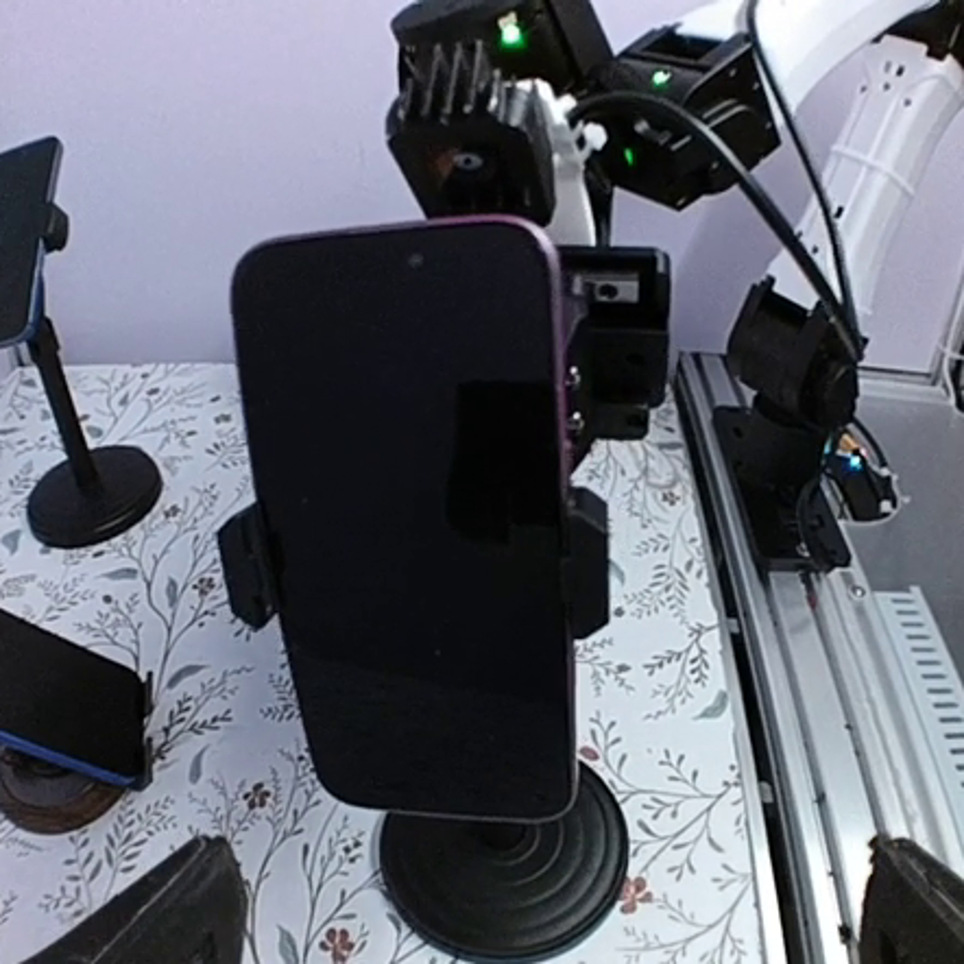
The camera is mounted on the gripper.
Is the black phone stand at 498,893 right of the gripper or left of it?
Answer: Going by the photo, left.
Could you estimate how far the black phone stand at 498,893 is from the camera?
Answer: Close to 28.7 centimeters.
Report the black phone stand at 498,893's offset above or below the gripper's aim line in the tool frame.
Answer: Move 18.1 centimeters down.
